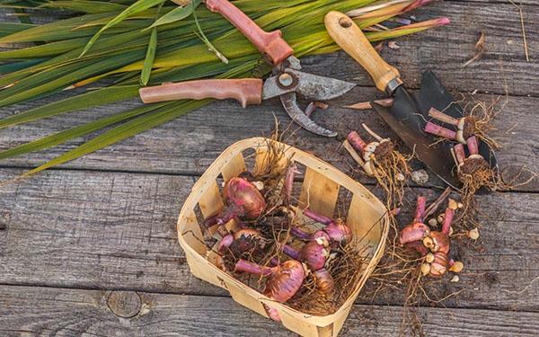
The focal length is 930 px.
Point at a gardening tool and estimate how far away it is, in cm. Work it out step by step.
Position in the image: (404, 103)
Edge pixels: (331, 12), (460, 184)
Apparent size = sqrt((460 - 331)**2 + (184 - 12)**2) = 215 px
True size ~ 21.4 cm
Depth = focal length * true size / apparent size = 930 * 21.4 / 215 = 92.6 cm
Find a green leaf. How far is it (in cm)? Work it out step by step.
Position in the image: (125, 132)
Edge pixels: (24, 175), (207, 100)
Apparent size = sqrt((207 - 24)**2 + (175 - 100)**2) = 198 px
True size ~ 19.6 cm
Depth = focal length * true size / apparent size = 930 * 19.6 / 198 = 92.1 cm
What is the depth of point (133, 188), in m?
0.925
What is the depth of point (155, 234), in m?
0.906
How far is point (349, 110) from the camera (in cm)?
94.6
